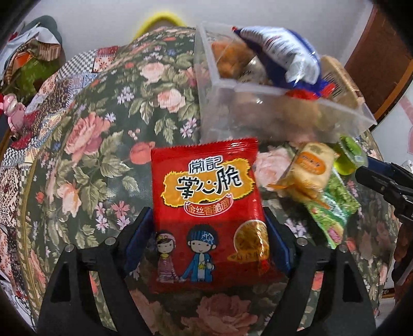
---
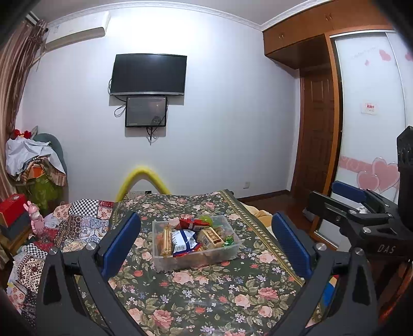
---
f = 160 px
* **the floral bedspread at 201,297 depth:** 28.7 centimeters.
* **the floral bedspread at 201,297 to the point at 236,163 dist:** 166.2 centimeters.
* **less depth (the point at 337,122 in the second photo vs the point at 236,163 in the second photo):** The point at 337,122 in the second photo.
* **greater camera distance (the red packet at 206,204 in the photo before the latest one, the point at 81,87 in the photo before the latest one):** The point at 81,87 in the photo before the latest one.
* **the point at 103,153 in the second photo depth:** 131.4 centimeters.
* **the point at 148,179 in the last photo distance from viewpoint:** 154.2 centimeters.
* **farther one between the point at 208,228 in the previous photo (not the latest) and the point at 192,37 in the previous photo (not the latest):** The point at 192,37 in the previous photo (not the latest).
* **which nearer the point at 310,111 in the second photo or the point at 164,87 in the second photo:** The point at 164,87 in the second photo.
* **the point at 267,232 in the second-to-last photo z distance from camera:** 8.6 centimeters.
